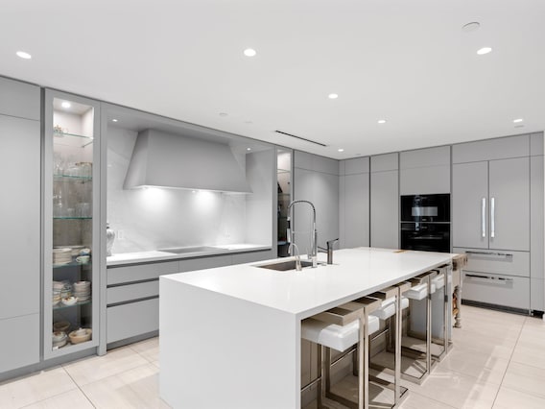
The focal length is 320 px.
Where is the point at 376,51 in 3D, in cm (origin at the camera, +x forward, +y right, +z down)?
(218, 69, -102)

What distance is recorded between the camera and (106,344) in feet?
10.1

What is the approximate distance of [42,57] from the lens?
2.20 meters

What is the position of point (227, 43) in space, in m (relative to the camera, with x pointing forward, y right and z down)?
(2.06, -0.29, -1.03)

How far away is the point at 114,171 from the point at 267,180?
2.20m

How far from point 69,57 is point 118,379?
8.24 ft

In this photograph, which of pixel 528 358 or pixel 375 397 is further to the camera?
pixel 528 358

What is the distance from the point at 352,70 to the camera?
8.09ft

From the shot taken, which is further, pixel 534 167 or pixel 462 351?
pixel 534 167

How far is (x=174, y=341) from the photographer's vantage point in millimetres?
2176

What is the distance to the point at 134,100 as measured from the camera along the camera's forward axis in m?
3.06

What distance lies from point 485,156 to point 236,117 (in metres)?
3.66

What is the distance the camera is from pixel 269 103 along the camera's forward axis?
10.5 feet

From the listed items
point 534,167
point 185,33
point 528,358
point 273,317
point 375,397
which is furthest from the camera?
point 534,167

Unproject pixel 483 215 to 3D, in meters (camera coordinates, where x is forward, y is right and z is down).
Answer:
(4.76, 3.02, 0.16)

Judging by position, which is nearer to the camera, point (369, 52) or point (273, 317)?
point (273, 317)

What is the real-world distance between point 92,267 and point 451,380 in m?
3.28

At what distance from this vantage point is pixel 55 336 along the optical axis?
9.23 ft

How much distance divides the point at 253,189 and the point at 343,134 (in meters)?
1.65

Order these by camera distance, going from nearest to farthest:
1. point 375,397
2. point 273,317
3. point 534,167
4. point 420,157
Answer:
point 273,317 → point 375,397 → point 534,167 → point 420,157

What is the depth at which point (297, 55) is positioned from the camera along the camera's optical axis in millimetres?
2223

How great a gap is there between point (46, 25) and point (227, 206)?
3.53m

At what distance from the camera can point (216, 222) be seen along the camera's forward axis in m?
4.96
